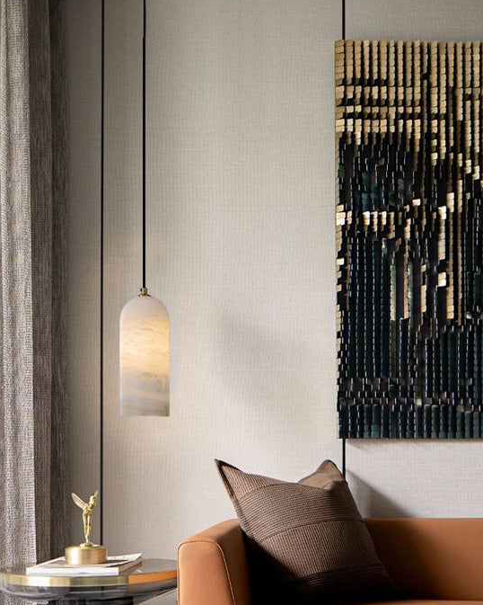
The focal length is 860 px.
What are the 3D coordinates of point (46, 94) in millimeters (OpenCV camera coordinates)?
(-643, -683, 2880)

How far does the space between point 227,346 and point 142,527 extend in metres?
0.71

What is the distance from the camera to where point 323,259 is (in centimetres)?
310

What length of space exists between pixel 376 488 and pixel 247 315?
30.1 inches

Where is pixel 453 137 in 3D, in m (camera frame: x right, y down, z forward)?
(0.76, -0.59, 3.08)

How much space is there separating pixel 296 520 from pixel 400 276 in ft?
3.26

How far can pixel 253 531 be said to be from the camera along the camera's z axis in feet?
8.26

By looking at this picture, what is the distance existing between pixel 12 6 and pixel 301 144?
43.0 inches

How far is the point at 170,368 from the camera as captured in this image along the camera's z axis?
3.07 meters

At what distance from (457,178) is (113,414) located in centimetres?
149

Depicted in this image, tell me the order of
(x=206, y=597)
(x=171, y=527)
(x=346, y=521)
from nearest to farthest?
(x=206, y=597)
(x=346, y=521)
(x=171, y=527)

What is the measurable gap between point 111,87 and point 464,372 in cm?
163

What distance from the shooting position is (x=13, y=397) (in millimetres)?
2507

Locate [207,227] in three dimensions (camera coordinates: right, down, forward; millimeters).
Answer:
(-121, -269, 3126)

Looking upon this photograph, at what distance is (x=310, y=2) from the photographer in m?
3.18

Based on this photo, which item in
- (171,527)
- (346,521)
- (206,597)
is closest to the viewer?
(206,597)

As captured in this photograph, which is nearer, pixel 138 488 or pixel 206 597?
pixel 206 597

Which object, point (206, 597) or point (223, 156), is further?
point (223, 156)

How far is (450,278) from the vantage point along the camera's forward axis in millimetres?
3037

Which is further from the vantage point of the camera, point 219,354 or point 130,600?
point 219,354

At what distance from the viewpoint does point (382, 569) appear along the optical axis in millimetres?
2581

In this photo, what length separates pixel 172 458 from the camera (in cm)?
306

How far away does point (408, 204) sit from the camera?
306 centimetres
